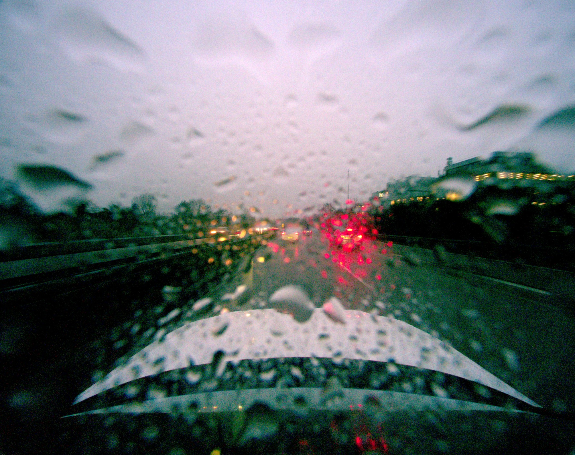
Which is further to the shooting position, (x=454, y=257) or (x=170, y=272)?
(x=454, y=257)

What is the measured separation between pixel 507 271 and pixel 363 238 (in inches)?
297

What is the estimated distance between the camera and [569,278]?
6218 millimetres

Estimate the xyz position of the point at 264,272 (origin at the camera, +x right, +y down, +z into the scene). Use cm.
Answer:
(-91, 154, 734)

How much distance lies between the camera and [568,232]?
9.68 metres

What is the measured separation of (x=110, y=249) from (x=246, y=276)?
11.5ft

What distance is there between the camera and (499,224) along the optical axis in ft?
43.4

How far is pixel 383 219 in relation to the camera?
99.4 ft

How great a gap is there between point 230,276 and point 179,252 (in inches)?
70.2

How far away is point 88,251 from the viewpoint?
3660mm

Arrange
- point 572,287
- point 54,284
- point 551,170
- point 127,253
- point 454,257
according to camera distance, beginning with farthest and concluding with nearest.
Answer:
point 551,170 > point 454,257 > point 572,287 > point 127,253 > point 54,284

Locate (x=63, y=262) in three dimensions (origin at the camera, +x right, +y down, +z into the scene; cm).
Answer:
(-389, 60, 367)

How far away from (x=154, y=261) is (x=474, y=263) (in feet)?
36.8

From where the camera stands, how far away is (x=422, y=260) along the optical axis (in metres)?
9.80

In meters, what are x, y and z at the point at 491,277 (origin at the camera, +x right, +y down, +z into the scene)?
(5.85, 1.48, 6.29)

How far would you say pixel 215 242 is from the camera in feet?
33.9

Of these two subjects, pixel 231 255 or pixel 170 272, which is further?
pixel 231 255

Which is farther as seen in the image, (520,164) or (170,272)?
(520,164)

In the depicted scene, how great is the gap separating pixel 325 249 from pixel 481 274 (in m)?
8.89

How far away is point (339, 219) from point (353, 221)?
36.4 inches

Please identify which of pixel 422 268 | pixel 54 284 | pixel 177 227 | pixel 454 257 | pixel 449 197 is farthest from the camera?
pixel 177 227

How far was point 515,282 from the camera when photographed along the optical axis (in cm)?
562

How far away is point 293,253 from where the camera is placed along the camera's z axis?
67.2 ft
